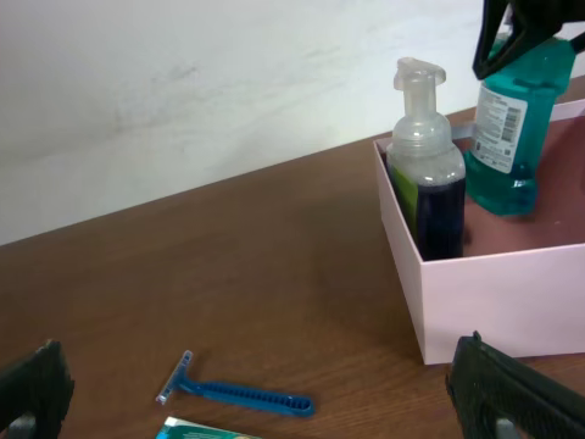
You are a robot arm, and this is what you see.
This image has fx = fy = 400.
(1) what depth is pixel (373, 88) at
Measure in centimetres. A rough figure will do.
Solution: about 60 centimetres
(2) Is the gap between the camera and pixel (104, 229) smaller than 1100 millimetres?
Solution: yes
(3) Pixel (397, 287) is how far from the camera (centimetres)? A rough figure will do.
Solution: about 35 centimetres
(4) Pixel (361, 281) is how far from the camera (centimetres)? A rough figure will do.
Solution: about 37 centimetres
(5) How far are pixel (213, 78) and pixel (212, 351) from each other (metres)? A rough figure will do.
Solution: about 0.39 metres
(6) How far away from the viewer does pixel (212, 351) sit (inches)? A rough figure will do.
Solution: about 13 inches
